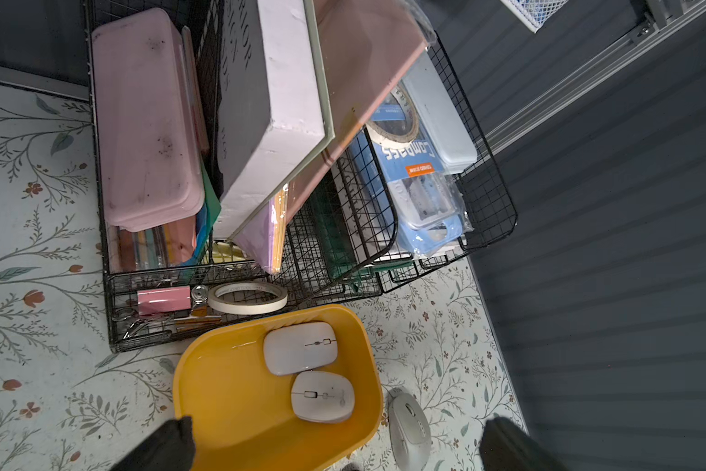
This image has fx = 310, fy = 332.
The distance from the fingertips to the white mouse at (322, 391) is 0.321 meters.
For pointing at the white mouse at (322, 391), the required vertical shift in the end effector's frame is down.
